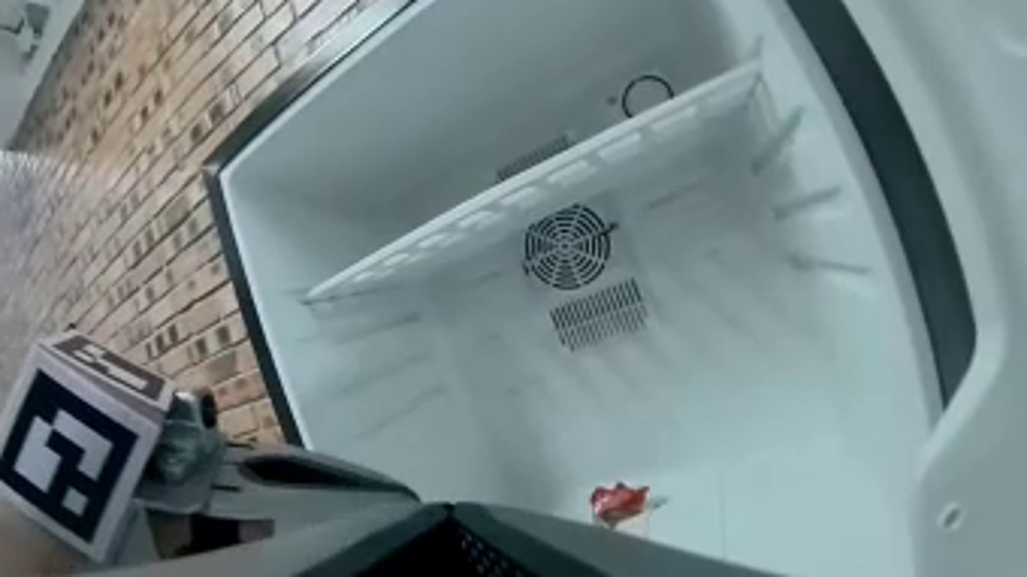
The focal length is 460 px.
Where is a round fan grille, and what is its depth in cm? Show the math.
Position in the image: (566, 252)
Opposite edges: (527, 247), (608, 247)
Span in pixels = 608 − 527 = 81 px
Physical span ≈ 7.5 cm
Depth = focal length × physical span ÷ span in pixels = 460 × 7.5 ÷ 81 = 42.6 cm
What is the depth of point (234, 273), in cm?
34.4
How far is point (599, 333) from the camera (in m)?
0.408
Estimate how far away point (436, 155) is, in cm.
42.7
